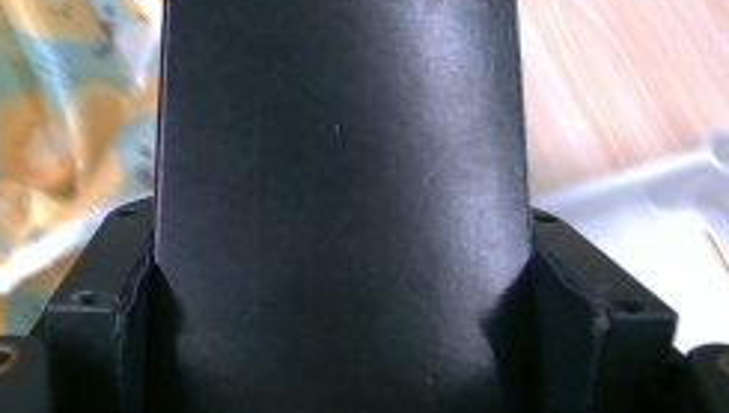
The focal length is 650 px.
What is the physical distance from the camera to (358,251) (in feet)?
0.275

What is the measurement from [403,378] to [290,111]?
0.122 ft

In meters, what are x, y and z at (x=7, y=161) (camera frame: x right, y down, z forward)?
(-0.131, -0.016, 0.221)

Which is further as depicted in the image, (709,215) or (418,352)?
(709,215)

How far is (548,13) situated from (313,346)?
255 millimetres

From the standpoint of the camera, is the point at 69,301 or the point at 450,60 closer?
the point at 69,301

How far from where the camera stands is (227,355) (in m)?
0.079

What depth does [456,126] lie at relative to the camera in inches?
3.51

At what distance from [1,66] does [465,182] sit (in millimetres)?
211

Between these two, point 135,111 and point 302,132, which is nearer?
point 302,132

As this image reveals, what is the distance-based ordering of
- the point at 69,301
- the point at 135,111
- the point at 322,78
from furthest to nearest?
the point at 135,111 → the point at 322,78 → the point at 69,301

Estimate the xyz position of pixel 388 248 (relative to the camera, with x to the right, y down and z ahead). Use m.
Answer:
(0.003, 0.005, 0.085)

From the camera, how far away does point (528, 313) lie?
0.284 feet

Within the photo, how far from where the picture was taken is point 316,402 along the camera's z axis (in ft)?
0.261

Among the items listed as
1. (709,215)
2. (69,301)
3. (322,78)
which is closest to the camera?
(69,301)

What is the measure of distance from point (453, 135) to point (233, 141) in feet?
0.096

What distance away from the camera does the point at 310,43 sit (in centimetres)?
8.8

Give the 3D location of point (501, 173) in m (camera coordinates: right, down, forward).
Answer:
(0.018, -0.004, 0.089)

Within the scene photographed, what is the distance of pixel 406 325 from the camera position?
83 millimetres

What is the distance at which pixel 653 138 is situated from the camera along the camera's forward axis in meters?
0.288

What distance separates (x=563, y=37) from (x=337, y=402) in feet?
0.828

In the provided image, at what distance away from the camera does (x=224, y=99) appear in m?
0.085

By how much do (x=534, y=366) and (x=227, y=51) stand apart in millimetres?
57
